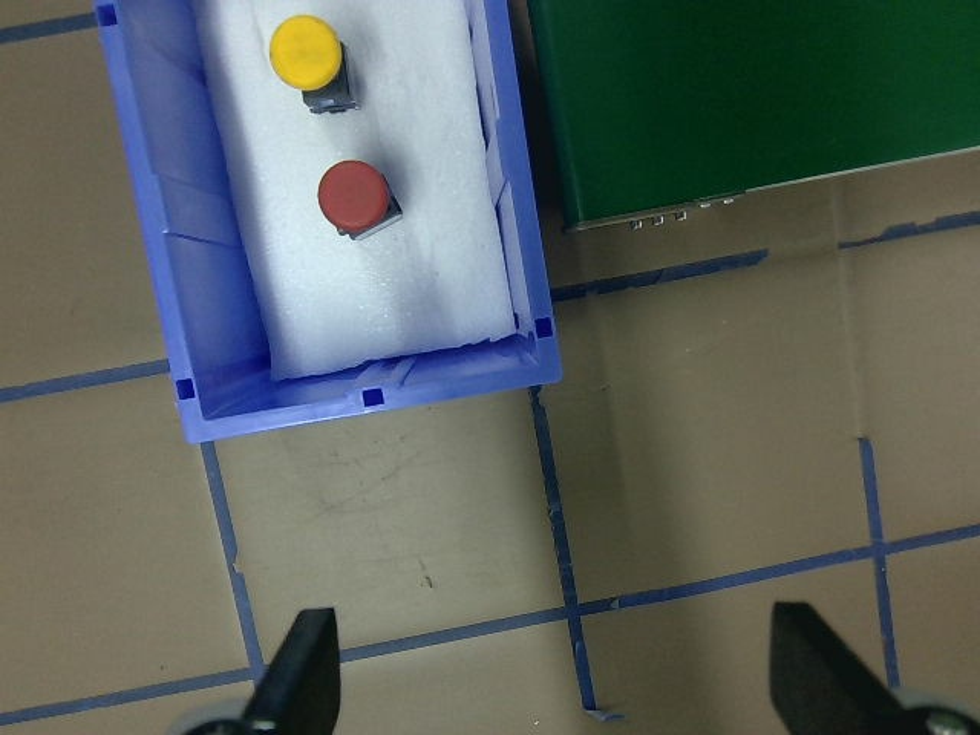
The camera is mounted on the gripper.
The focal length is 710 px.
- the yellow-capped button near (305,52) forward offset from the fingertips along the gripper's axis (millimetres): 246
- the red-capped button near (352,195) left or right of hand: left
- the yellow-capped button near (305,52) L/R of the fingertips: left
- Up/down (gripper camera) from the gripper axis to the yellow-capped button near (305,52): up
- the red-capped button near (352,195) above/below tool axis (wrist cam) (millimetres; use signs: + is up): 127
